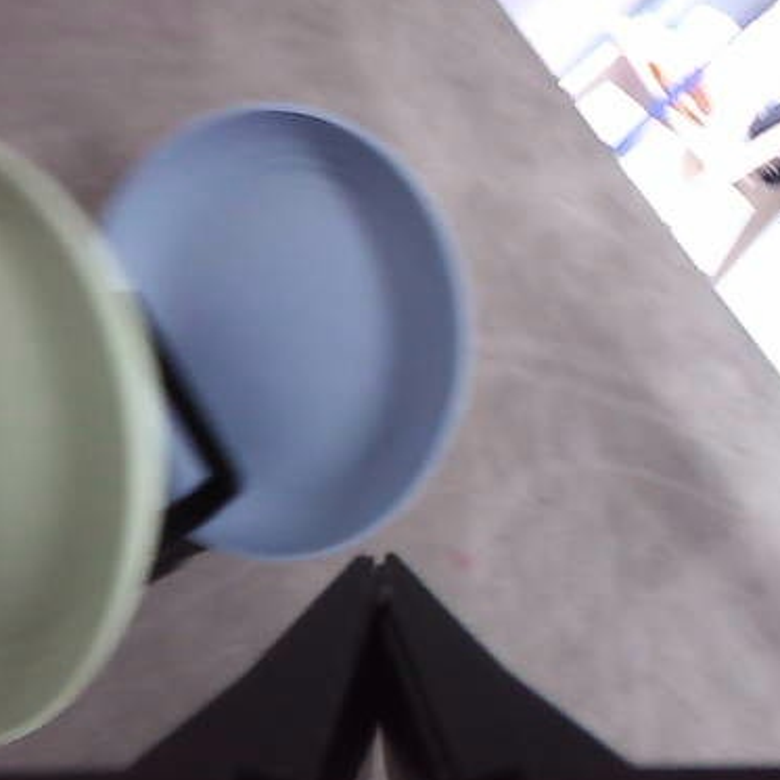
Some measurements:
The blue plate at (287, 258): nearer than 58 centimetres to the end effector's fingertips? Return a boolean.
true
